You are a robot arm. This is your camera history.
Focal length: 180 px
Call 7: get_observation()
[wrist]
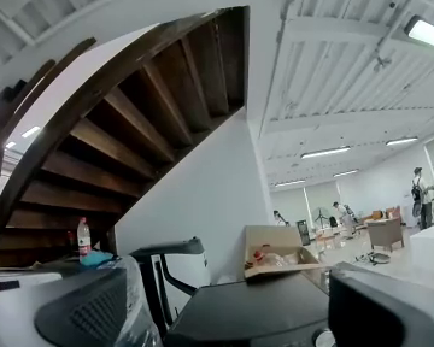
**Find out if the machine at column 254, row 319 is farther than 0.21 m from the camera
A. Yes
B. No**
A

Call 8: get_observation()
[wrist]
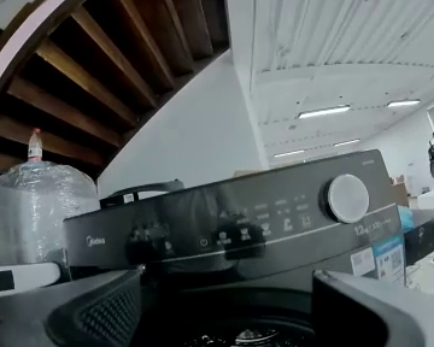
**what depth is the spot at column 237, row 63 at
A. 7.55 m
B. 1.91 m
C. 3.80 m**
B

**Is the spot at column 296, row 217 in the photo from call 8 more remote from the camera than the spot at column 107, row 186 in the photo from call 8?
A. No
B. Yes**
A

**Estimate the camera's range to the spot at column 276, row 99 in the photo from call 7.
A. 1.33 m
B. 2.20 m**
B

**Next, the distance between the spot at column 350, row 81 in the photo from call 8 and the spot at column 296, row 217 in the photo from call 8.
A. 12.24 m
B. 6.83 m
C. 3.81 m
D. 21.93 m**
C

